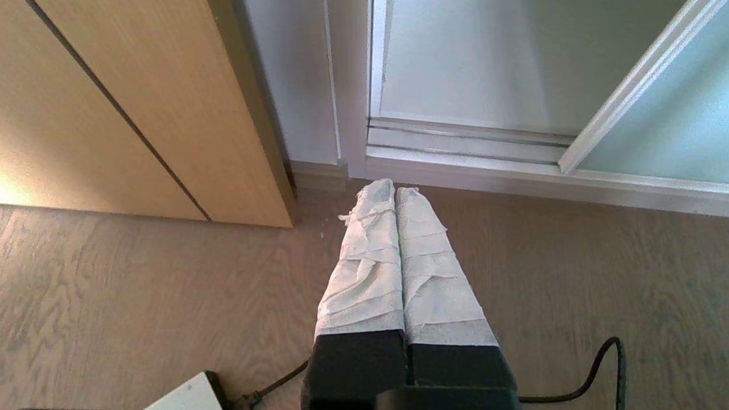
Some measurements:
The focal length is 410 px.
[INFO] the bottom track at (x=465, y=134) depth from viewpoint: 79.1 cm
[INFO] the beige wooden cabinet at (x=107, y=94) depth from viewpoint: 43.6 cm
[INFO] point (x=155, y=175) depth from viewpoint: 59.3 cm
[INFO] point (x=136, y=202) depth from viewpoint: 68.1 cm
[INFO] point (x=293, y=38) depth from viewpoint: 49.5 cm
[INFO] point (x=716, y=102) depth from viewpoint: 58.6 cm
